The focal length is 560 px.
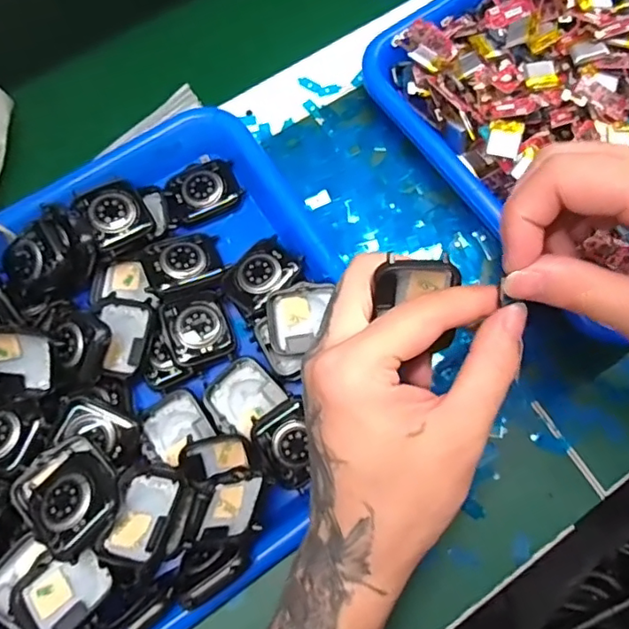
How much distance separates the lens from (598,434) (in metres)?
0.306

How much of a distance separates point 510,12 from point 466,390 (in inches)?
10.05

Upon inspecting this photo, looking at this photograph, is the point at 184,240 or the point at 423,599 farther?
the point at 184,240

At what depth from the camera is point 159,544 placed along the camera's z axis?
0.284 meters

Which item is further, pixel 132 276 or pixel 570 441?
pixel 132 276

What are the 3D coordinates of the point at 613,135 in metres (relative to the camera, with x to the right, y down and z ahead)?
(0.164, -0.098, 0.278)

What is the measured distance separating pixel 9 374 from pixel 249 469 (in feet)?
0.480

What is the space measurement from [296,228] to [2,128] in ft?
0.684

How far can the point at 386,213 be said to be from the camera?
1.156 feet

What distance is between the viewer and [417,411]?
8.15 inches

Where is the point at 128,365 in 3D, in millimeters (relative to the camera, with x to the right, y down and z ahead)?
(-101, 26, 335)

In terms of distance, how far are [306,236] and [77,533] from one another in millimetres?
186

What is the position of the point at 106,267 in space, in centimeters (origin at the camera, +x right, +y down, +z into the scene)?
(-12.2, -3.1, 35.5)

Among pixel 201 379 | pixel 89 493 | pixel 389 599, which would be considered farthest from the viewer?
pixel 201 379

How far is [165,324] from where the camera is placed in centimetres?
33.1

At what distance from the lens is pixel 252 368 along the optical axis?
32.8 cm

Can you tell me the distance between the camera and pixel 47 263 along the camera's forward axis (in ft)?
1.075

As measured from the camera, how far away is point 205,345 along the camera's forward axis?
12.91 inches

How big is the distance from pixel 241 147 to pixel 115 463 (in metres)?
0.191

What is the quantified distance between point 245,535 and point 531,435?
6.41 inches

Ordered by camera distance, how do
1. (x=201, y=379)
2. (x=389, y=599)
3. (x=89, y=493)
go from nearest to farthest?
(x=389, y=599) → (x=89, y=493) → (x=201, y=379)

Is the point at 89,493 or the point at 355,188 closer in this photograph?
the point at 89,493

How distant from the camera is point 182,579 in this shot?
28.7 centimetres
